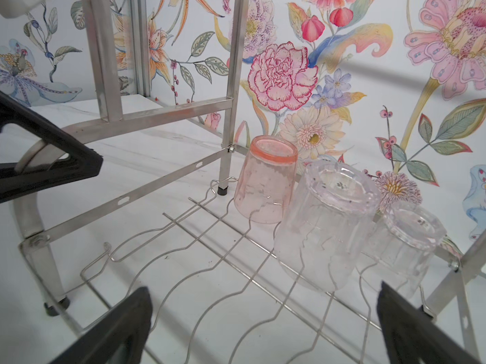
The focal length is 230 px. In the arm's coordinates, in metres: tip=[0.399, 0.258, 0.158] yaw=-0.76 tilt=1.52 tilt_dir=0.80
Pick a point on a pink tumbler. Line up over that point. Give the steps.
Pink tumbler: at (276, 174)
Going straight down, the gripper lands: below the image
Error right in the image ≈ 0.024 m
Error up in the image ≈ 0.150 m
Image right, in the arm's axes = (cos(yaw), sin(yaw)) = (cos(-0.76), sin(-0.76)) = (0.725, -0.689)
Image up, in the arm's axes = (-sin(yaw), cos(yaw)) = (0.689, 0.725)
Move = error right · image right + error up · image up = 0.024 · (0.725, -0.689) + 0.150 · (0.689, 0.725) = (0.121, 0.092) m
Goal = tip + move = (0.399, 0.258) + (0.121, 0.092) = (0.520, 0.350) m
Length of the move = √(0.121² + 0.092²) = 0.152 m
Lined up already (within 0.02 m)? 0.152 ≥ 0.02, so no
